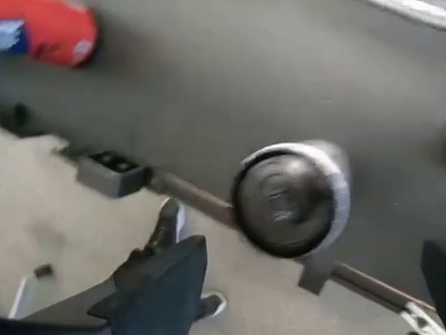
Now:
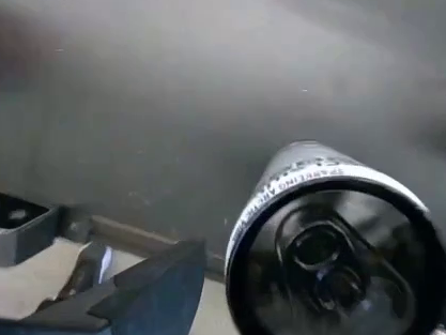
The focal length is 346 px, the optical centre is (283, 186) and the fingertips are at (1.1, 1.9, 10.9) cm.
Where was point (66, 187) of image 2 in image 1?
[152, 153]
